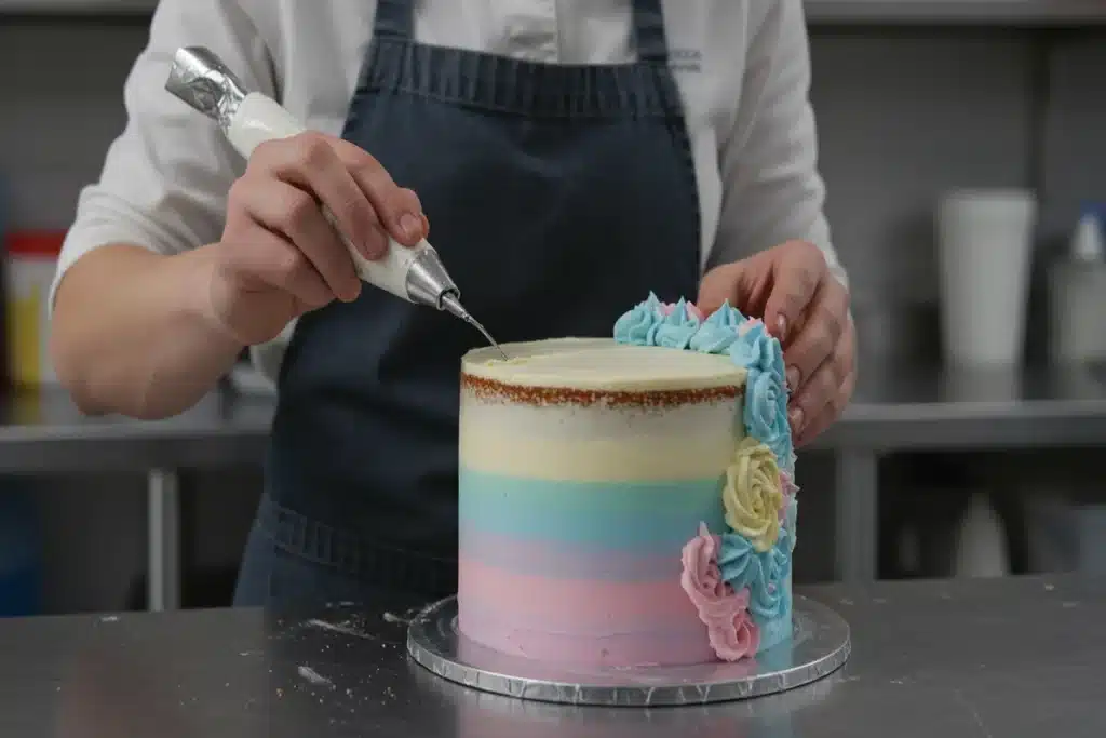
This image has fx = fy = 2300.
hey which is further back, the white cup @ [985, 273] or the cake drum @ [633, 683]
white cup

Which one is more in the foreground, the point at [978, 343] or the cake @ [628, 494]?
cake @ [628, 494]

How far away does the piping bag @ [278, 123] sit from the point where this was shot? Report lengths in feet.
3.7

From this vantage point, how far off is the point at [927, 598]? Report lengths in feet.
4.0

